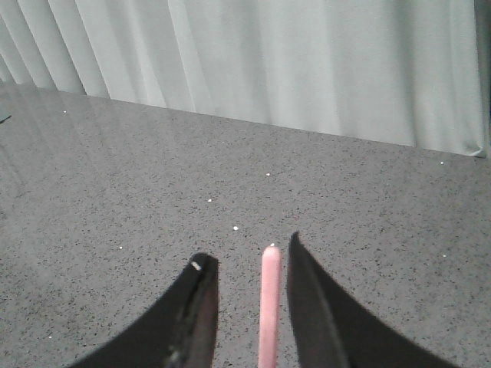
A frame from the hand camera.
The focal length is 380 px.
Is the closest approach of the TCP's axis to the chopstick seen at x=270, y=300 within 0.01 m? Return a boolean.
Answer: false
